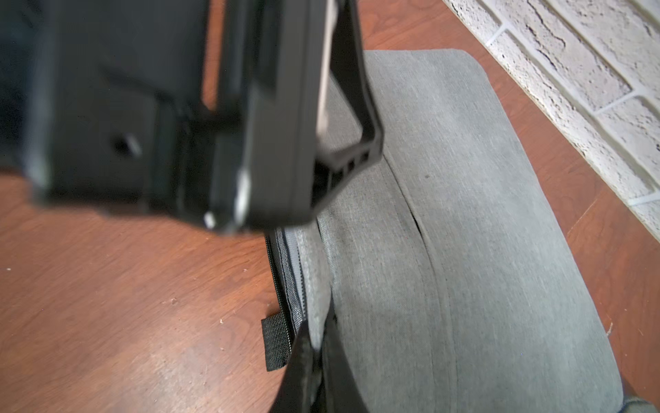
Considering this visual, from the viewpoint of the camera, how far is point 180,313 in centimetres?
20.0

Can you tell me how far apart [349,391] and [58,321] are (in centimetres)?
25.3

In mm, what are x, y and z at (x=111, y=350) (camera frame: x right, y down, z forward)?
(-169, 110, 185)

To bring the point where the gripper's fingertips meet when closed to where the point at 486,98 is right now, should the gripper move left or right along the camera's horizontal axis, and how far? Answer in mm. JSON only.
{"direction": "right", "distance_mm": 221}

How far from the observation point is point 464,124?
0.833 ft

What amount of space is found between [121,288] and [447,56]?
43.3 centimetres

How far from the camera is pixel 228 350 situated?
19.8cm

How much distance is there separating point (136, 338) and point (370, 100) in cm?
24.3

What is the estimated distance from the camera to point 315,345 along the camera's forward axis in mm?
76

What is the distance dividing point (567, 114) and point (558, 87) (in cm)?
4.1

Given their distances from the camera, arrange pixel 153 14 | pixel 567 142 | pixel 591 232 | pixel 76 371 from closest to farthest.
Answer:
pixel 153 14 → pixel 76 371 → pixel 591 232 → pixel 567 142

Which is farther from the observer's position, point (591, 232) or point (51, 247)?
point (591, 232)

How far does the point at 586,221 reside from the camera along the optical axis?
1.006 ft

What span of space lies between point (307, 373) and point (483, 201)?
198 millimetres

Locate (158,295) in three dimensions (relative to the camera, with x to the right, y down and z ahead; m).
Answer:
(-0.143, 0.073, 0.200)

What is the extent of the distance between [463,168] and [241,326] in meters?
0.236

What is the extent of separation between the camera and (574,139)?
1.169 ft

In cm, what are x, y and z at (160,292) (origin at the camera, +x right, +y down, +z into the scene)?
(-14.1, 7.1, 20.1)

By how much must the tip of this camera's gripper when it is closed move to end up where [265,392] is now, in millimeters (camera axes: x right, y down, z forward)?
(-49, 97, 99)

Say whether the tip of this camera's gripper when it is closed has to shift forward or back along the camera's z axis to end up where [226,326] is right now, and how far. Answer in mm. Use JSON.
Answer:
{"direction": "forward", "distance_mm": 107}

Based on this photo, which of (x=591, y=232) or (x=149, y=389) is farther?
(x=591, y=232)

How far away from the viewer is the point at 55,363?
0.177m

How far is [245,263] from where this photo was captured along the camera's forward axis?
0.219 m

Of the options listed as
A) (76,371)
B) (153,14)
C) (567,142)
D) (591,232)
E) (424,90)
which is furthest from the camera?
(567,142)

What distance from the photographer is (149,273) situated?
0.668 feet

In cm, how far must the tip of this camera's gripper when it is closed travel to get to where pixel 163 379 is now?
17.6
